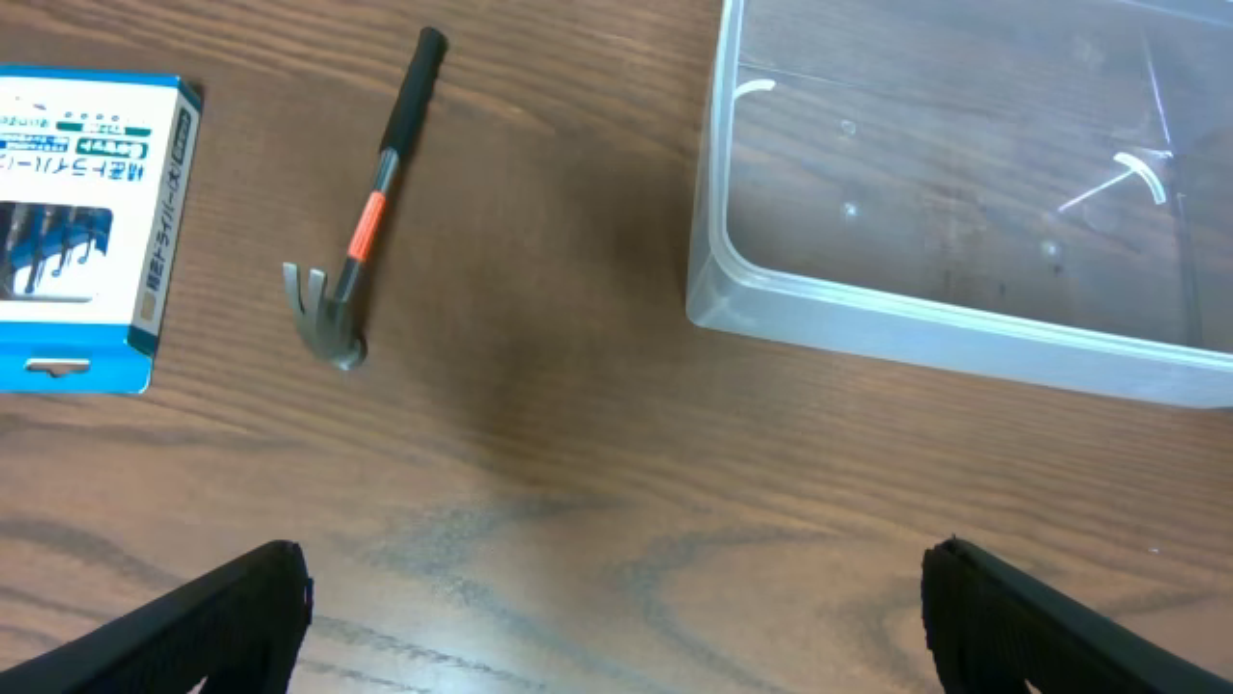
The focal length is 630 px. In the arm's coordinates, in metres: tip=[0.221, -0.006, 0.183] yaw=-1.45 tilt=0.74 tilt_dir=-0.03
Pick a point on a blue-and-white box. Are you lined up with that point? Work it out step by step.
Blue-and-white box: at (97, 126)
Where the gripper would land, going straight down: (557, 538)
Offset right in the picture ~ -0.216 m
Offset up in the picture ~ 0.178 m
Picture right, in the arm's axes = (cos(yaw), sin(yaw)) = (cos(-1.45), sin(-1.45)) = (0.121, -0.993)
Picture up, in the arm's axes = (-sin(yaw), cos(yaw)) = (0.993, 0.121)
Move = offset right * picture right + offset up * picture up = -0.216 * (0.121, -0.993) + 0.178 * (0.993, 0.121) = (0.151, 0.236) m
Goal = tip + move = (0.221, -0.006) + (0.151, 0.236) = (0.372, 0.230) m
Distance to move = sqrt(0.151**2 + 0.236**2) = 0.280 m
Lined up (within 0.02 m)? 0.280 >= 0.02, so no
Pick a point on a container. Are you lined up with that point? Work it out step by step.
Container: at (966, 205)
Where the gripper would land, going straight down: (557, 538)
Offset right in the picture ~ 0.225 m
Offset up in the picture ~ 0.181 m
Picture right, in the arm's axes = (cos(yaw), sin(yaw)) = (cos(-1.45), sin(-1.45)) = (0.121, -0.993)
Picture up, in the arm's axes = (-sin(yaw), cos(yaw)) = (0.993, 0.121)
Move = offset right * picture right + offset up * picture up = 0.225 * (0.121, -0.993) + 0.181 * (0.993, 0.121) = (0.207, -0.202) m
Goal = tip + move = (0.221, -0.006) + (0.207, -0.202) = (0.428, -0.208) m
Distance to move = sqrt(0.207**2 + (-0.202)**2) = 0.289 m
Lined up (within 0.02 m)? 0.289 >= 0.02, so no
